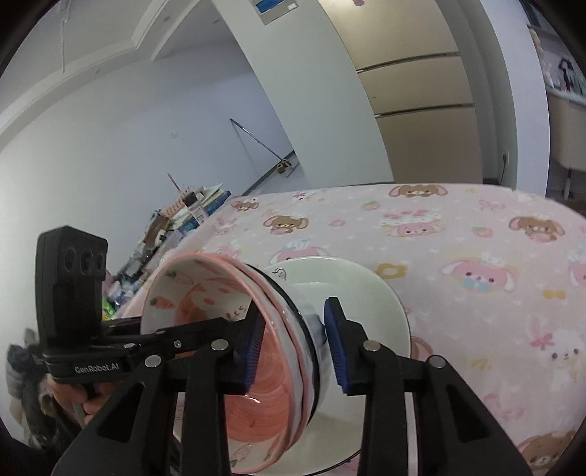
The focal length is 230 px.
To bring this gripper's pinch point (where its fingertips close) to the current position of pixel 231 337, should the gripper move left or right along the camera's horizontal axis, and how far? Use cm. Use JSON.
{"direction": "left", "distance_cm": 2.6}

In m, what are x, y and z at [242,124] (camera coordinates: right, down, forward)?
(-0.716, -1.747, 2.895)

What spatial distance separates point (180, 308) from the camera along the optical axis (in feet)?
0.467

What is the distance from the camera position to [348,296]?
0.667 feet

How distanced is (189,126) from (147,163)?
738 mm

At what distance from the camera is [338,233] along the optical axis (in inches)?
12.87

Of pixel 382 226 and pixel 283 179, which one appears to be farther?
pixel 283 179

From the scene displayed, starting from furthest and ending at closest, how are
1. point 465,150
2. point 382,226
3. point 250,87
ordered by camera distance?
point 250,87 > point 465,150 > point 382,226

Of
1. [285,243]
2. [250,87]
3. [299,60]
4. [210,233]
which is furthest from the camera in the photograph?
[250,87]

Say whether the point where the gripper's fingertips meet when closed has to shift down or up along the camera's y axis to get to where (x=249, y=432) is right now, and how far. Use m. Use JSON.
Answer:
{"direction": "down", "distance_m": 0.086}

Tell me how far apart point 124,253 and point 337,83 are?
2490 mm

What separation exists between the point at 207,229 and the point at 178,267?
1.413 ft

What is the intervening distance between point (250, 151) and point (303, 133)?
5.046 feet

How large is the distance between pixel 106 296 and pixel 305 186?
7.400ft

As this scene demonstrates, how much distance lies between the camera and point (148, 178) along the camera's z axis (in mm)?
2015

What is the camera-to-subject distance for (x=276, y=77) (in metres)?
1.462

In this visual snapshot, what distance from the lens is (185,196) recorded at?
21.65 inches

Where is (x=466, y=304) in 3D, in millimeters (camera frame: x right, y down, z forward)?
(163, 56, 157)

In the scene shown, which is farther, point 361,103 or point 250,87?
point 250,87

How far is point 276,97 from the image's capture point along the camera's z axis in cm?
160.4

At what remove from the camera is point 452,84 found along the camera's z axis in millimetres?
596

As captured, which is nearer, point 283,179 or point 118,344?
point 118,344

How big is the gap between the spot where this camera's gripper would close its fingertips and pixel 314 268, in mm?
102

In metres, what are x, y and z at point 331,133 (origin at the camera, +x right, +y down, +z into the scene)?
(0.322, -0.903, 1.646)

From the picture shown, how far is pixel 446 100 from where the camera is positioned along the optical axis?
0.673 metres

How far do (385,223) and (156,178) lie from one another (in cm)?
252.0

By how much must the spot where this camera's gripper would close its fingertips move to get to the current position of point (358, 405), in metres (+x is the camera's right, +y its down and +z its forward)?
(0.049, 0.084, 0.003)
